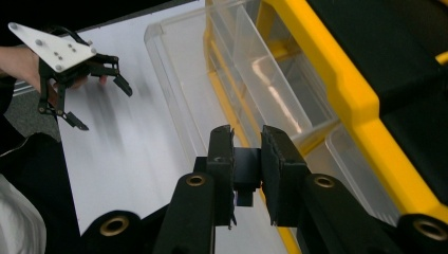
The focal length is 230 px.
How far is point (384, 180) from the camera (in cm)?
12.3
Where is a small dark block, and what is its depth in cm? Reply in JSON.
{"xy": [243, 171], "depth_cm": 10.4}
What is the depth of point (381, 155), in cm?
12.4
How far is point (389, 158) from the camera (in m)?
0.123
